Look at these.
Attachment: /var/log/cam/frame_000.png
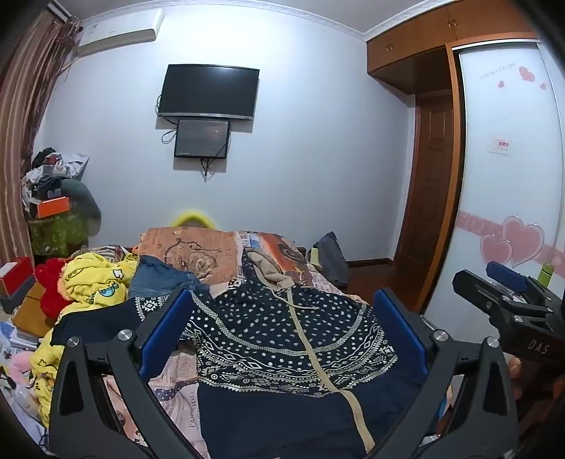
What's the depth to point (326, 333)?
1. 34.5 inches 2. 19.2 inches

2. 19.2 inches

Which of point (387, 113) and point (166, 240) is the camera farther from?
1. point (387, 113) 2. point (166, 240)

1. point (387, 113)

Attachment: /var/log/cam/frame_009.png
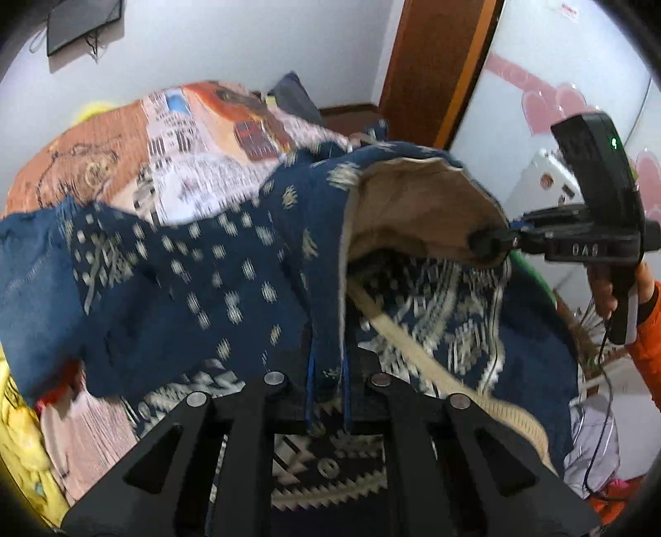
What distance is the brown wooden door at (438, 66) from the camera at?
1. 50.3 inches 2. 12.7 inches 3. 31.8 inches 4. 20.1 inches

1. 50.3 inches

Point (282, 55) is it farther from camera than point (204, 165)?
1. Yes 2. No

1. Yes

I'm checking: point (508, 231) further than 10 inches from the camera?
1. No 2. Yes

1. No

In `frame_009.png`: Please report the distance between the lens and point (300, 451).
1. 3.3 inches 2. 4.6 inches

2. 4.6 inches

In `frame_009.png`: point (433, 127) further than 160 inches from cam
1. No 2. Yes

1. No

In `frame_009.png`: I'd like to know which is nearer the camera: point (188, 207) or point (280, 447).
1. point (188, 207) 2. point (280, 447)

2. point (280, 447)

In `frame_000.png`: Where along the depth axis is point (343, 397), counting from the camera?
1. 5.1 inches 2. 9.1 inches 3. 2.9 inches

2. 9.1 inches

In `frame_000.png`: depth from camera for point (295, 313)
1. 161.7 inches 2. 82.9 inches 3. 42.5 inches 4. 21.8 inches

4. 21.8 inches

